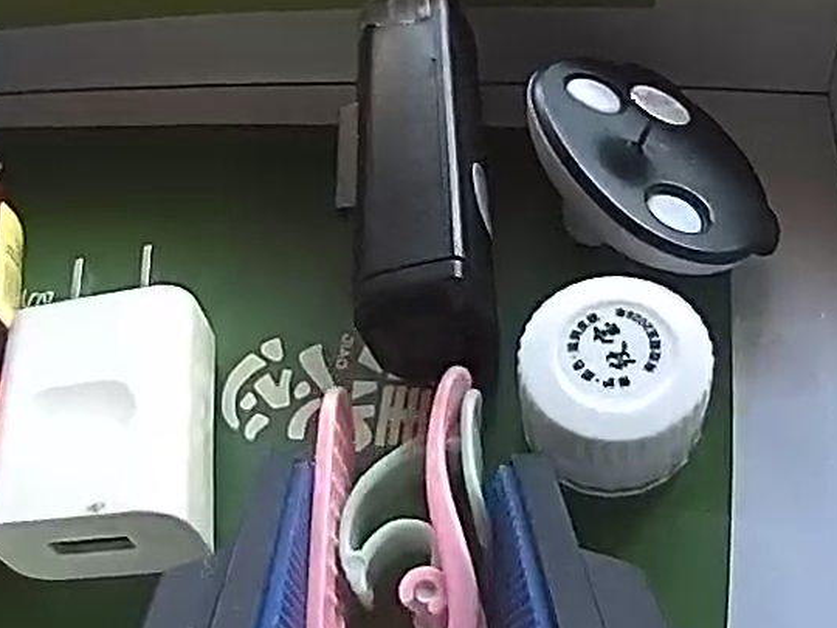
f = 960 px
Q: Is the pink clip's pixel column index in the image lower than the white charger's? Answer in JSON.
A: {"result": "no"}
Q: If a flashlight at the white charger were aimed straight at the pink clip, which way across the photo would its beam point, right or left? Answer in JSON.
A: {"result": "right"}
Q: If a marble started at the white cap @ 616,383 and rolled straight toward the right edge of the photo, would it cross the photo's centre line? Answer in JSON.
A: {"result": "no"}
